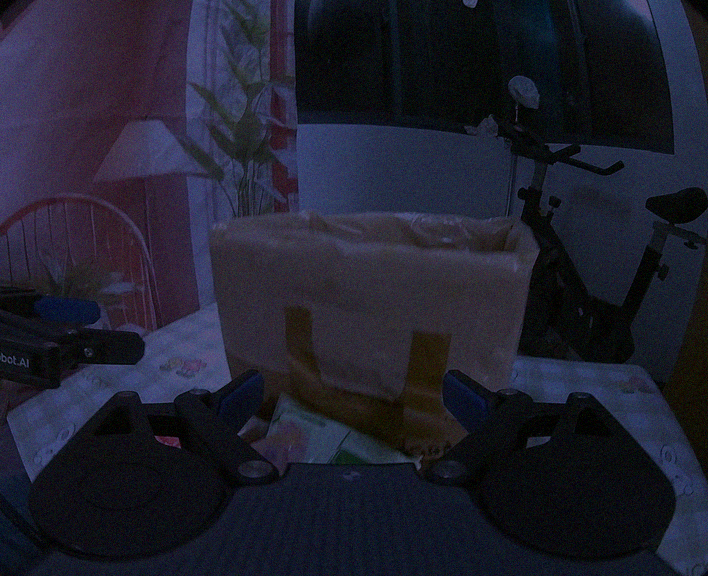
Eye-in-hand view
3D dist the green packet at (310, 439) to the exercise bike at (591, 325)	1.155 m
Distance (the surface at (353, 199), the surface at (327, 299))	1.117 m
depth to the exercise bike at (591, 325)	0.951 m
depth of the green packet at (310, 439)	0.212 m
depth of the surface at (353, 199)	1.299 m
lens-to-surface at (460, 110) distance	1.467 m
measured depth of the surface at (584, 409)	0.071 m
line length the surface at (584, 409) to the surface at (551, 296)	1.311 m
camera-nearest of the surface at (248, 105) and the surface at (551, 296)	the surface at (248, 105)
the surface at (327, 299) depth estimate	0.248 m
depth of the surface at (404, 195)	1.369 m
